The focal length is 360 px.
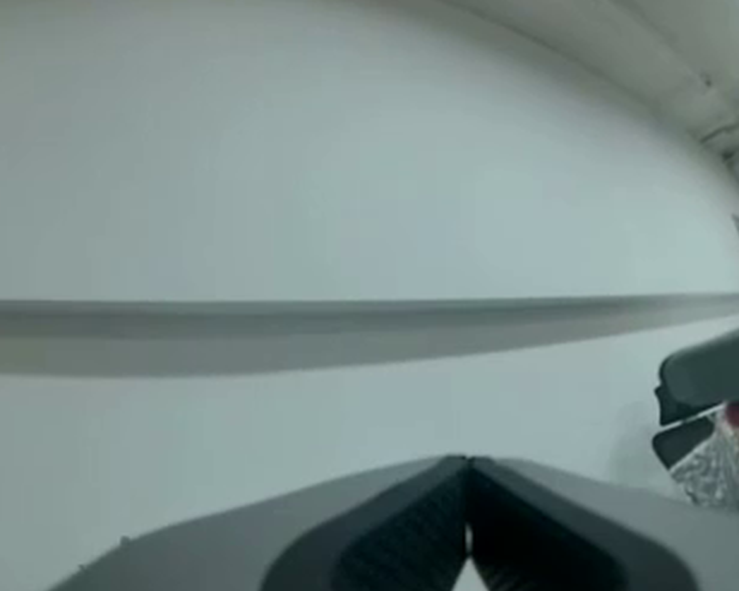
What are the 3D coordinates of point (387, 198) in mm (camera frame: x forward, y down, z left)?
(1043, -284, -47)

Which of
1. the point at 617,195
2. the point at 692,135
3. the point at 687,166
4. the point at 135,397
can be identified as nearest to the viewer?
the point at 135,397

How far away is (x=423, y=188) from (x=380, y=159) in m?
0.160

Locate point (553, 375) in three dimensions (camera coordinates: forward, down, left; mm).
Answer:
(1210, 309, -671)

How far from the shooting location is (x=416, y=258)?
1010 mm

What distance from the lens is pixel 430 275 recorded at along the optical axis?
1.005 meters

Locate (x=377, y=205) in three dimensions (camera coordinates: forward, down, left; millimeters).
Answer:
(1026, -257, -19)

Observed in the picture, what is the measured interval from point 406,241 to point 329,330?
0.330 metres

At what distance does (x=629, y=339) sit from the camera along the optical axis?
1.406 metres

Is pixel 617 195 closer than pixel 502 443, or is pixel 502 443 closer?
pixel 502 443

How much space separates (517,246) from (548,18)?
158.5 cm

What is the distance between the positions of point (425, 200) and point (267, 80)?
623 millimetres

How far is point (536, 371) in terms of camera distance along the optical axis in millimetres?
1193

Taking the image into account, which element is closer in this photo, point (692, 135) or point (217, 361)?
point (217, 361)

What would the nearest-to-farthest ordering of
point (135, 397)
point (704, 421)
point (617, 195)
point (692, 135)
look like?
point (135, 397) < point (704, 421) < point (617, 195) < point (692, 135)

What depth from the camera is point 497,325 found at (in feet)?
3.941

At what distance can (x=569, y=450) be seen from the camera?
113.6 centimetres

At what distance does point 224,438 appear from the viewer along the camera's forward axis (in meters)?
0.870

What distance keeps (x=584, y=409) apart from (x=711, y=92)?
2878mm

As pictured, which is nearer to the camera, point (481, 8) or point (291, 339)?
point (291, 339)

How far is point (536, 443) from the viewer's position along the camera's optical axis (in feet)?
3.635

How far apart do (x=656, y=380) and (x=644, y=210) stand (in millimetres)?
928

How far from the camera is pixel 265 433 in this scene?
2.960 feet
